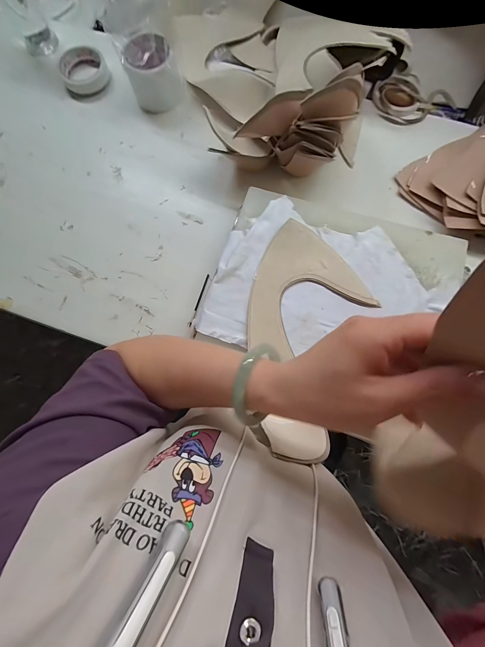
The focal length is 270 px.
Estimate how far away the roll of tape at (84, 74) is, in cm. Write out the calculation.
Opposite edges: (59, 71), (109, 71)
Real span ≈ 10.1 cm
Span in pixels = 109 - 59 = 50 px
Depth = focal length * real span / span in pixels = 270 * 10.1 / 50 = 54.5 cm
